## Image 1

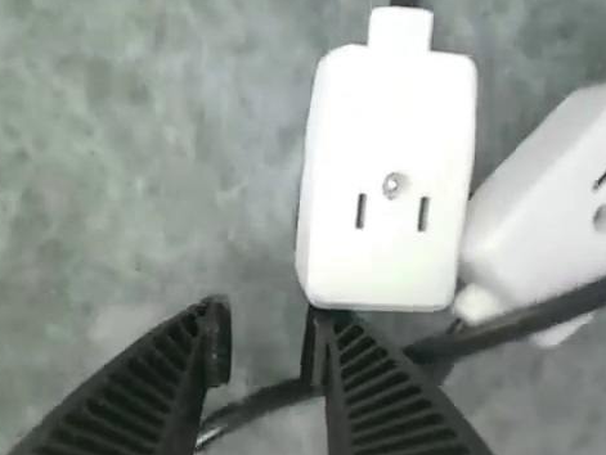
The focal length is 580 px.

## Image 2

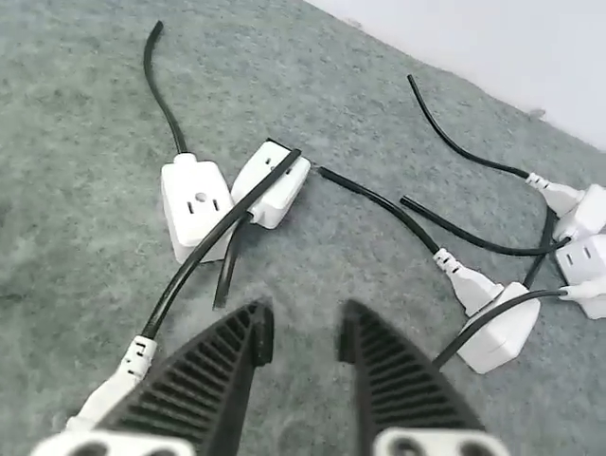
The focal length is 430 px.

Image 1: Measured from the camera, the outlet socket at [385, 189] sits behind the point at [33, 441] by thirty-three millimetres.
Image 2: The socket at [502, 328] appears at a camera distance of two hundred ten millimetres.
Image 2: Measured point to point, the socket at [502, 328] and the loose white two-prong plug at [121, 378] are one hundred seventy-two millimetres apart.
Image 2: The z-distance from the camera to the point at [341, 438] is one hundred eighty-three millimetres.
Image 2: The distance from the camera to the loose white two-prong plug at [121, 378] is one hundred sixty-two millimetres.
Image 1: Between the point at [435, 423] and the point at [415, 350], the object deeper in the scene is the point at [415, 350].
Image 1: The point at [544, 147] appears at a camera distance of one hundred twenty-three millimetres.
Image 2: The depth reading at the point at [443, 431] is seventy-five millimetres.
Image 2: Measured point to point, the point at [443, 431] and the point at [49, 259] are one hundred seventy-four millimetres apart.
